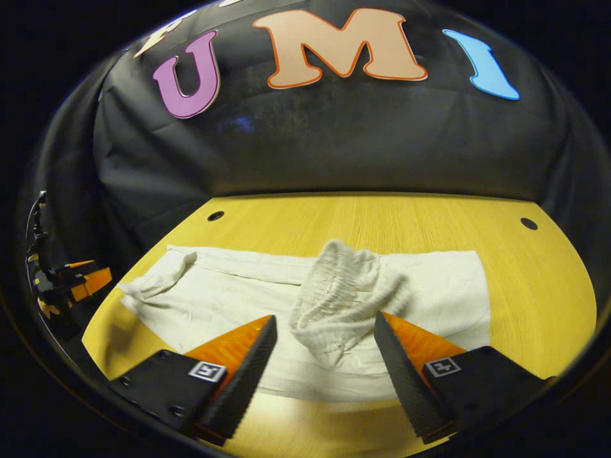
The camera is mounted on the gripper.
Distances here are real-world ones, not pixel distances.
Measure how far the spot at (277, 270) and the spot at (415, 113) are from each other.
476 millimeters
Determine whether the spot at (443, 299) is positioned at a distance of less than 400 millimeters from the camera. (Y/N)
Y
I need to know: is the spot at (251, 224) nearer the camera than the spot at (187, 174) is? (Y/N)
Y
For this image, determine the depth of the spot at (277, 270).
321 millimeters
Is the spot at (172, 175) further away from the camera than the spot at (415, 113)? (Y/N)
Y
